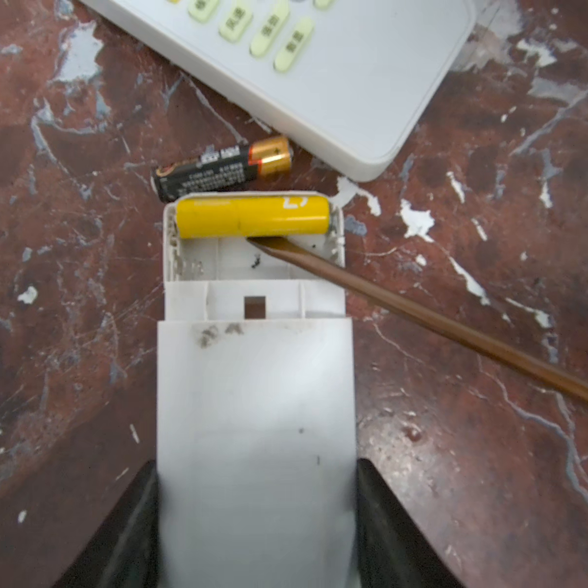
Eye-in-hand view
Looking from the gripper camera, is the white remote at pixel x=254, y=397 or the black-and-gold battery at pixel x=221, y=164 the one farther from the fingertips?
The black-and-gold battery
If the fingertips moved straight toward the yellow battery at pixel x=253, y=216 and could travel 15 centimetres, would they fall short of it?
No
